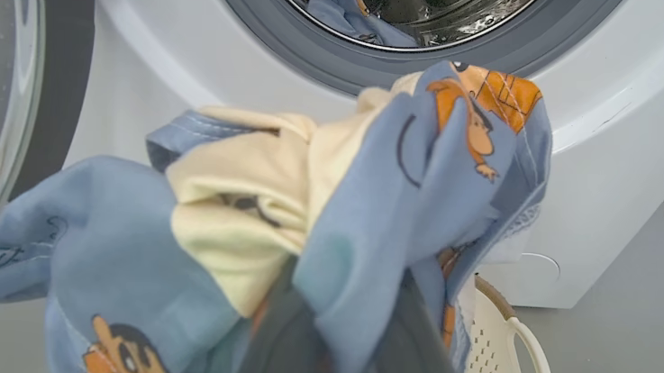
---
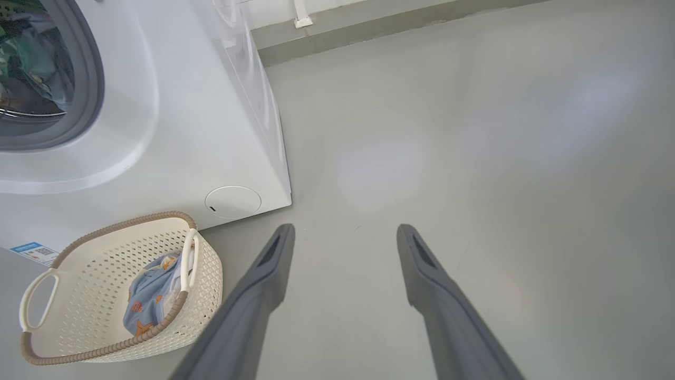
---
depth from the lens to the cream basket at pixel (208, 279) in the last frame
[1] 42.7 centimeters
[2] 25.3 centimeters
1

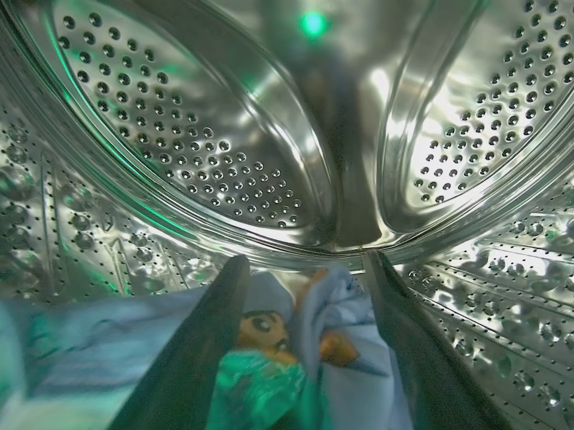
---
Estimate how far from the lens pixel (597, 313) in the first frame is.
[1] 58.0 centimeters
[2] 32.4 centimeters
1

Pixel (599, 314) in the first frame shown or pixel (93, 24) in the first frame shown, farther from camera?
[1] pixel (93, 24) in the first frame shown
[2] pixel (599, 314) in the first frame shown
2

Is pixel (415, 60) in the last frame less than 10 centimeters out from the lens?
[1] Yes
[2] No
2

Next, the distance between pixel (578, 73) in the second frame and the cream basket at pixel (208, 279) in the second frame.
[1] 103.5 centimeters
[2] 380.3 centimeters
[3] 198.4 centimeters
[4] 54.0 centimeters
1

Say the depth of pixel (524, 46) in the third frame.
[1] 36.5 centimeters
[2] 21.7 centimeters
2

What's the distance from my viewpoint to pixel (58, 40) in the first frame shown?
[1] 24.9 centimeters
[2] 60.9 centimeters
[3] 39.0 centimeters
1

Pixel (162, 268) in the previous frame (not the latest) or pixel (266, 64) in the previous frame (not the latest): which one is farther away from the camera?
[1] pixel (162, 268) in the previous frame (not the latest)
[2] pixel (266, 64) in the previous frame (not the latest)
2

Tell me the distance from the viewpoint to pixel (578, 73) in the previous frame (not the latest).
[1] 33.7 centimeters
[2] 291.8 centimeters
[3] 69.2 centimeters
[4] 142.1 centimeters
3

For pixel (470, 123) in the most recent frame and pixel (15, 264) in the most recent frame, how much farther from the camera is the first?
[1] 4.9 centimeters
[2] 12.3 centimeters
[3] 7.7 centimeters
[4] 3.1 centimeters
1

